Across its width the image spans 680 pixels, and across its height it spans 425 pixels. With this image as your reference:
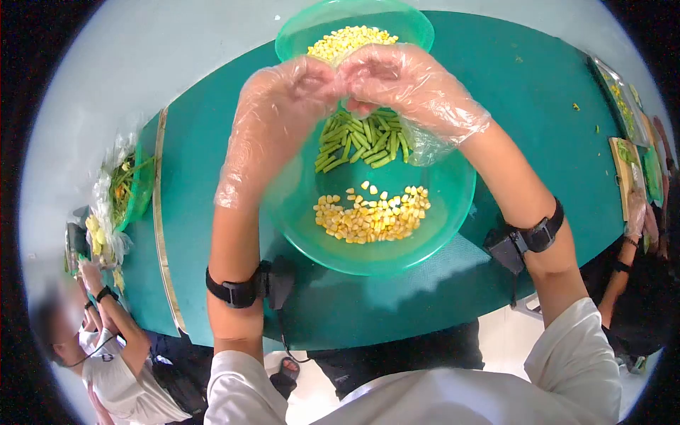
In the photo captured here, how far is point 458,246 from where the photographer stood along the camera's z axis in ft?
0.91

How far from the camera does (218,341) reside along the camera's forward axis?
0.713ft

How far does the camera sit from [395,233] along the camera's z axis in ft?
0.88

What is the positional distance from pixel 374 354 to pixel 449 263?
0.25 meters

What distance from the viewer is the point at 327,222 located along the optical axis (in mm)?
276

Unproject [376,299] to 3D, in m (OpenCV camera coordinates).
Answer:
(0.033, 0.103, 0.287)

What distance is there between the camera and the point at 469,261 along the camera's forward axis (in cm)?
27.6

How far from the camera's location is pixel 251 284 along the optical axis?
0.22 m

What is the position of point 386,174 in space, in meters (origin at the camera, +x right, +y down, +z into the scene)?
(0.046, -0.068, 0.286)

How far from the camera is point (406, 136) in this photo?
198mm

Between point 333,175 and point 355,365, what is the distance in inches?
14.88

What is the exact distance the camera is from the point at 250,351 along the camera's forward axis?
23.8cm

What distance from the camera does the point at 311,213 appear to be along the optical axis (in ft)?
0.91

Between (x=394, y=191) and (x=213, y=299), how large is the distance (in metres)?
0.27

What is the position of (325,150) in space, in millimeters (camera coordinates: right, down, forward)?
(-37, -104, 289)
